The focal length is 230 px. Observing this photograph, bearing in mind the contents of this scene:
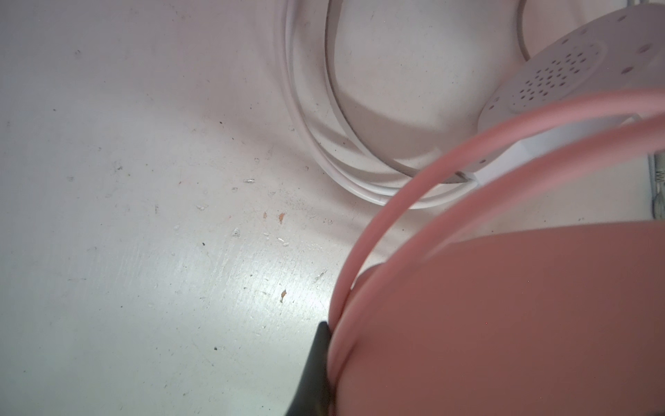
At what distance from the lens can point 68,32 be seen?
0.132 metres

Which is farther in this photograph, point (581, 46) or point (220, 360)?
point (220, 360)

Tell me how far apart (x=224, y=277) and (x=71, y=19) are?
171 mm

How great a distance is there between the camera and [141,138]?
0.151 m

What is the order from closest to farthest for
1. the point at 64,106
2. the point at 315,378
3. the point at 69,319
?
the point at 315,378
the point at 64,106
the point at 69,319

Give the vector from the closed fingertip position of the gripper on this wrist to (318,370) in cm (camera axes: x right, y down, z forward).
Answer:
(-0.4, -0.5, -2.5)

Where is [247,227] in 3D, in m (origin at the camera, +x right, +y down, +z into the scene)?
(-0.067, 0.017, 0.178)

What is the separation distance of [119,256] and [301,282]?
0.130 m

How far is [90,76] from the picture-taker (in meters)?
0.138

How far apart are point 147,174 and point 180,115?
4.3 centimetres

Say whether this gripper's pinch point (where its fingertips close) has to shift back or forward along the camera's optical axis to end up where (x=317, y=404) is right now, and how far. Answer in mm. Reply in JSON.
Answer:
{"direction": "back", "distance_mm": 35}

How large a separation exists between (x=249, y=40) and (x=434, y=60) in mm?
140

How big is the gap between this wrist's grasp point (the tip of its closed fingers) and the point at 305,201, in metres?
0.108

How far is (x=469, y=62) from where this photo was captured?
0.195 metres

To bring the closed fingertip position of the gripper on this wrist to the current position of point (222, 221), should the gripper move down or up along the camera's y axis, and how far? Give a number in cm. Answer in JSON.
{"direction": "up", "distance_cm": 3.9}

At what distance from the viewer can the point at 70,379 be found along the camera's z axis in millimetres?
170

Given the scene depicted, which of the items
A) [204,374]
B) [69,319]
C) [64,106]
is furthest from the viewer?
[204,374]

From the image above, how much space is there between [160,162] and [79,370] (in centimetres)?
15.7

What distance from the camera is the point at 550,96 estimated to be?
14.8cm

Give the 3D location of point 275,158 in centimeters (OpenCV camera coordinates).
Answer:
(-4.4, -3.2, 17.3)

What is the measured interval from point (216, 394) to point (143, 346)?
72mm

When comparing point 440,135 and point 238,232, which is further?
point 440,135

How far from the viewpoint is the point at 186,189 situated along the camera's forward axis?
0.535ft

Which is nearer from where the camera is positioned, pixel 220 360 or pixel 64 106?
pixel 64 106

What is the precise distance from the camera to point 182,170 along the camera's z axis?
0.160 m

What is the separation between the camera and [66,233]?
0.151 metres

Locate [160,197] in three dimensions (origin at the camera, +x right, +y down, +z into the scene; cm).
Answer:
(-12.0, -0.4, 16.0)
